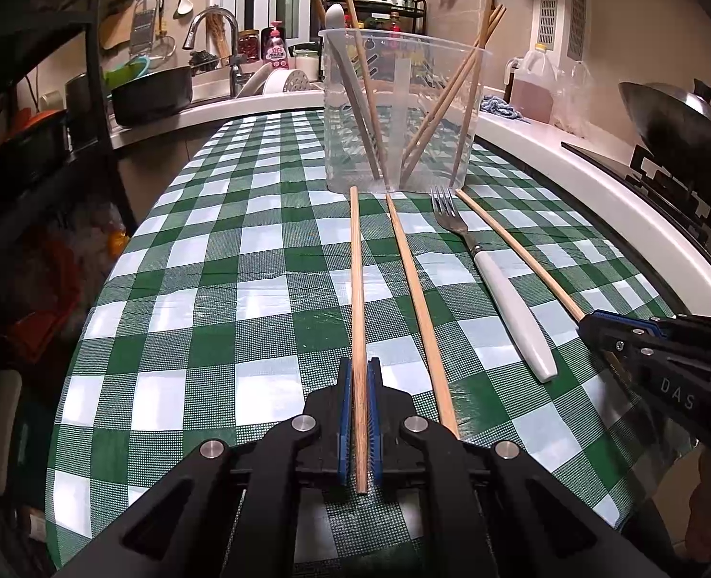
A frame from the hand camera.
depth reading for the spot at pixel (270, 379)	0.127 m
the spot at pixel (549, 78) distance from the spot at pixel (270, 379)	0.961 m
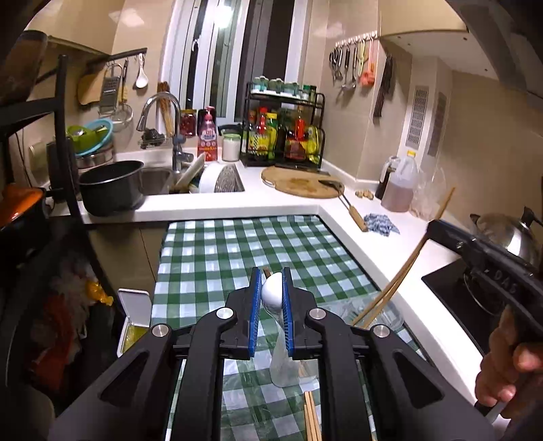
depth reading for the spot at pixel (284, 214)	0.678 m
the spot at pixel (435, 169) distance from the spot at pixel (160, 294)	1.111 m
